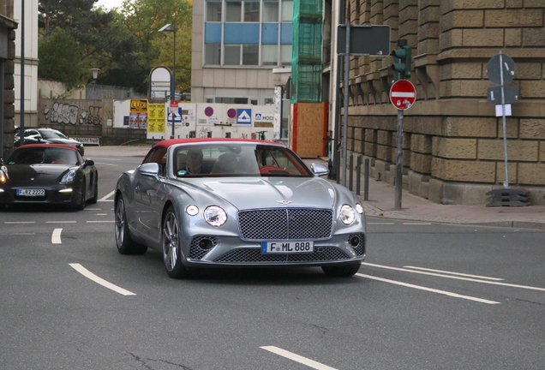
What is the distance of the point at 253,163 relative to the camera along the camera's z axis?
10.2 m

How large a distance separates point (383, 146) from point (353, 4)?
392 inches

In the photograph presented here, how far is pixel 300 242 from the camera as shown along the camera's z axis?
8945 millimetres

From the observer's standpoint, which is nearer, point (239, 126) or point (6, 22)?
point (6, 22)

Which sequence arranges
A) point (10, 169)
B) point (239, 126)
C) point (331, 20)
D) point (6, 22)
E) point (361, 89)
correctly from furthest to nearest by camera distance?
1. point (239, 126)
2. point (331, 20)
3. point (361, 89)
4. point (6, 22)
5. point (10, 169)

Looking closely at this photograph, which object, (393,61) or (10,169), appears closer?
(10,169)

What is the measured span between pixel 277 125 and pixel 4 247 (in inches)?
1555

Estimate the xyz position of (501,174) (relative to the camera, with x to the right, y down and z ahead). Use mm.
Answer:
(4675, -218, 19875)

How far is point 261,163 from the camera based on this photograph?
10320mm

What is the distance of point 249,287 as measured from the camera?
892 cm

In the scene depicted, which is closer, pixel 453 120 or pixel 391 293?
pixel 391 293

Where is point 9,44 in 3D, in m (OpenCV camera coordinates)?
(-7.89, -4.24, 29.28)

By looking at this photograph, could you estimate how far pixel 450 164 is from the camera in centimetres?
2014

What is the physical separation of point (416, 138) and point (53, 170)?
9.53 meters

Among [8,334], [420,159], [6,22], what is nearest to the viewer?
[8,334]

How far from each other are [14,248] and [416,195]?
43.0 ft

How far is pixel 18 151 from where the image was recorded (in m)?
19.9

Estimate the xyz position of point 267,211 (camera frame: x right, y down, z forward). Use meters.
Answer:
(-0.04, 0.25, 8.89)

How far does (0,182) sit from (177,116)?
31280mm

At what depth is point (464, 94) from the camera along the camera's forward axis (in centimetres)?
2011

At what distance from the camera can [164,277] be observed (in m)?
9.54

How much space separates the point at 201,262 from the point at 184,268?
1.11ft

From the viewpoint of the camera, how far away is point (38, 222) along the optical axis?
54.0ft
